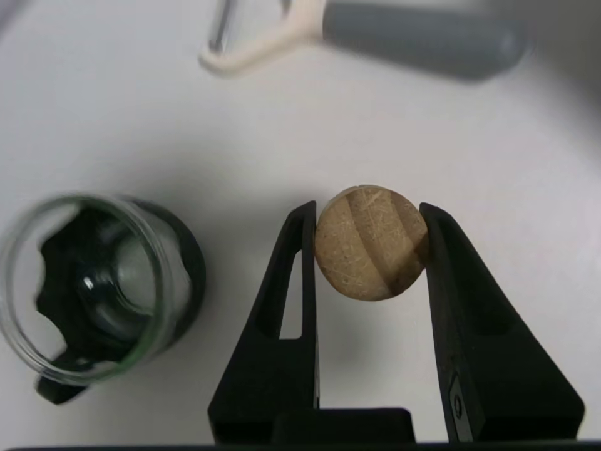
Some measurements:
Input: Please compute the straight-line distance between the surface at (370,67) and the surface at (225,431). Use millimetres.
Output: 174mm
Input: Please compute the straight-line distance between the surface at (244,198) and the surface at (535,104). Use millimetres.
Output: 146mm
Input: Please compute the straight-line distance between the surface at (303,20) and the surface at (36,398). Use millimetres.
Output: 256mm
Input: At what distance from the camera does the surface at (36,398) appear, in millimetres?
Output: 244mm
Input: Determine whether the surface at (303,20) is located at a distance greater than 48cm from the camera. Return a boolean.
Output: false
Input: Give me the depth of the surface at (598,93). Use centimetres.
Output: 16.9cm
